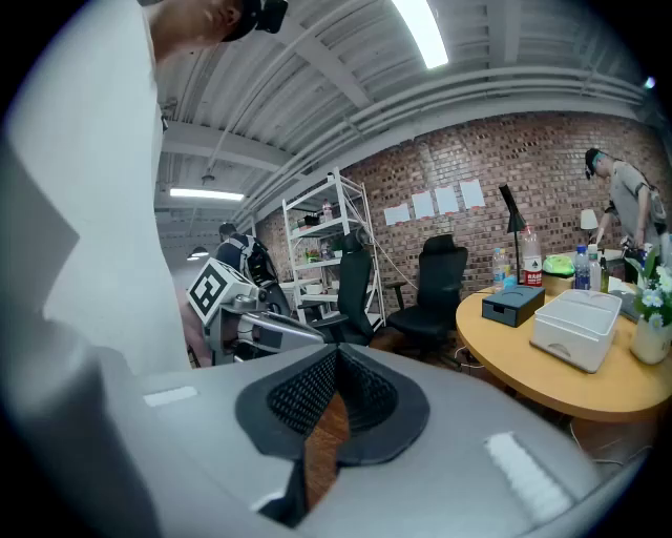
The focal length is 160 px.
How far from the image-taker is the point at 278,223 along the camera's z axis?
307.0 cm

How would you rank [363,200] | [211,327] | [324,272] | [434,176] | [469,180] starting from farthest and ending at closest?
[324,272] → [363,200] → [434,176] → [469,180] → [211,327]

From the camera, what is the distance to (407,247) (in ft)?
5.670

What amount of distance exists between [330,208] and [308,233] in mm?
389

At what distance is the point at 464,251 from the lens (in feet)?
3.617

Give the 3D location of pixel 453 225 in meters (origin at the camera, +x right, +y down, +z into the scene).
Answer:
(1.195, -0.439, 1.400)

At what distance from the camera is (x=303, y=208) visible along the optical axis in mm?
2078

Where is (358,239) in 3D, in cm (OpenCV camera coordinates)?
(13.7, -18.6, 100.4)

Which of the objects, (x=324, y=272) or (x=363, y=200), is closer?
(x=363, y=200)

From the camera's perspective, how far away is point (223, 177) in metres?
2.314

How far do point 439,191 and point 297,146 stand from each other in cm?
212.0

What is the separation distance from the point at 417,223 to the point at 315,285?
1.406m

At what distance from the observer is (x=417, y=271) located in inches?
66.96

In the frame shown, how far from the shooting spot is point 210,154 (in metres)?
1.381

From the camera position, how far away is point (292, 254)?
2.032 m

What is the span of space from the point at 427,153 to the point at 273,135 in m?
2.002

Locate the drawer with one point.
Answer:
(498, 311)

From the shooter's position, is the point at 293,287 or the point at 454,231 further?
the point at 293,287
